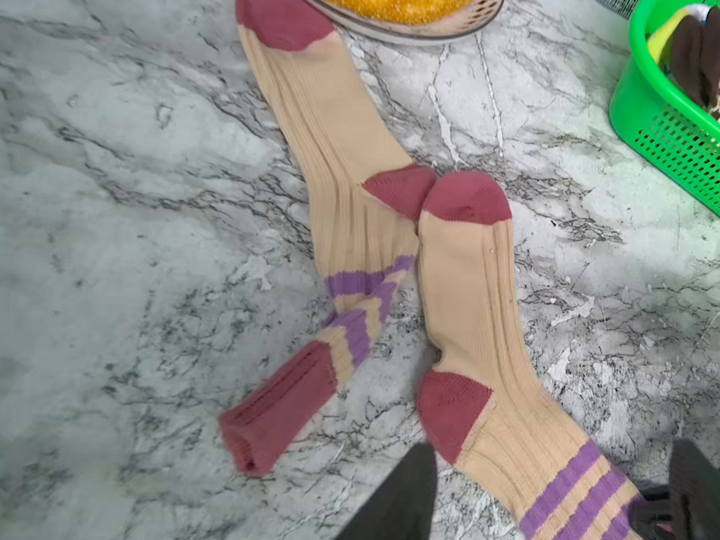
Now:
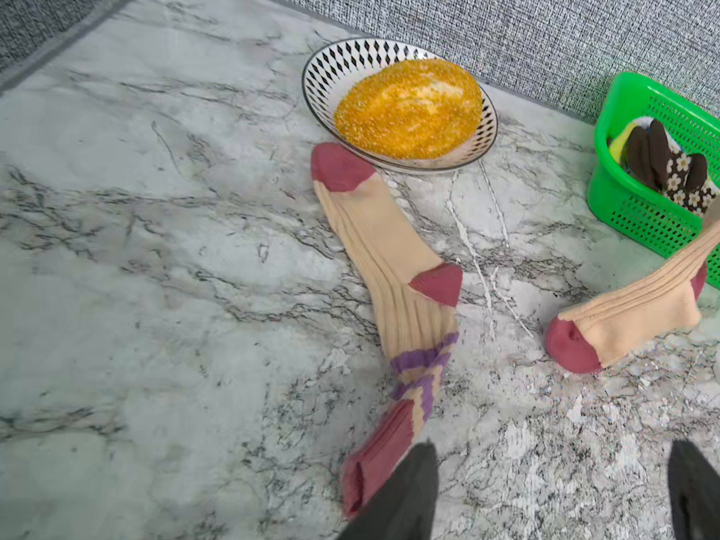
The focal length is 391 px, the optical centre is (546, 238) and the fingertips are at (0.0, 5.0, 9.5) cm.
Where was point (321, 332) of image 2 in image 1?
[236, 232]
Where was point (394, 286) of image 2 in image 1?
[341, 185]
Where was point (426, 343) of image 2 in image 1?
[371, 264]
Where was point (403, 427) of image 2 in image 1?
[317, 371]
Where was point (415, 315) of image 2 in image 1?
[363, 226]
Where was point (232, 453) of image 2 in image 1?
[89, 376]
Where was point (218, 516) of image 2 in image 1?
[60, 457]
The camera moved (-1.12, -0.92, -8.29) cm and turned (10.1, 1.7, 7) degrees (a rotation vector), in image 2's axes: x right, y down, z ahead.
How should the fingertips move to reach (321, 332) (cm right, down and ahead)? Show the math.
Same point in image 1: (236, 232)
Lens distortion: small
Without the rotation = (236, 232) rotated by (-10.1, -1.7, -7) degrees = (215, 343)
Shift in x = 215 − 321 = -106 px
Pixels from centre = 215 − 546 = -331 px
Depth = (focal length × move right − pixels from centre × move ahead) ÷ shift = (391 × (-1.12) − (-331) × (-8.29)) ÷ (-106) = (-437.92 − 2743.99) ÷ (-106) = -3181.91 ÷ (-106) = 30.0 cm
Right of the camera ≈ -17.3 cm
Down from the camera ≈ 6.8 cm
From the fingertips = (right, down, depth) − fingertips = (-17.3, 6.8, 30.0) − (0.0, 5.0, 9.5) = (-17.3, 1.8, 20.5) cm
Between the fingers? no
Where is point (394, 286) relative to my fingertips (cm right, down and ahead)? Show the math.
Same point in image 1: (341, 185)
Lens distortion: small
Without the rotation = (341, 185) rotated by (-10.1, -1.7, -7) degrees = (326, 280)
Shift in x = 326 − 394 = -68 px
Pixels from centre = 326 − 546 = -220 px
Depth = (focal length × move right − pixels from centre × move ahead) ÷ shift = (391 × (-1.12) − (-220) × (-8.29)) ÷ (-68) = (-437.92 − 1823.8) ÷ (-68) = -2261.72 ÷ (-68) = 33.3 cm
Right of the camera ≈ -12.9 cm
Down from the camera ≈ 3.8 cm
From the fingertips = (right, down, depth) − fingertips = (-12.9, 3.8, 33.3) − (0.0, 5.0, 9.5) = (-12.9, -1.2, 23.8) cm
Between the fingers? no
